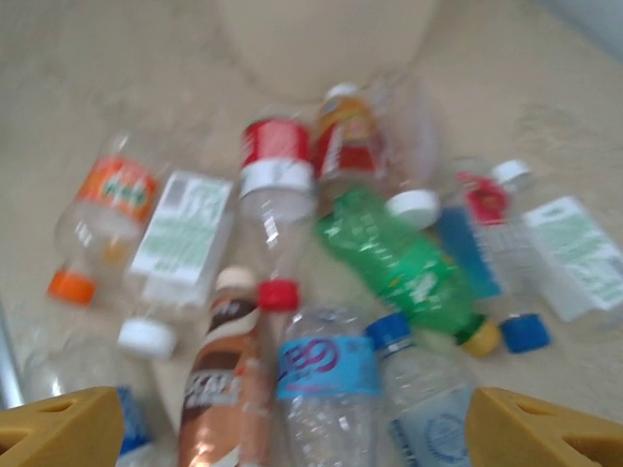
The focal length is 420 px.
Q1. If this photo were flipped top to bottom, would the brown-label bottle at pixel x=223, y=466 appear to the right or left of the blue label at pixel x=337, y=364?
A1. Left.

Q2. Which way would a fan aimed from the blue label at pixel x=337, y=364 at the brown-label bottle at pixel x=223, y=466 push the air, left or right as seen by the camera?
A2. Left.

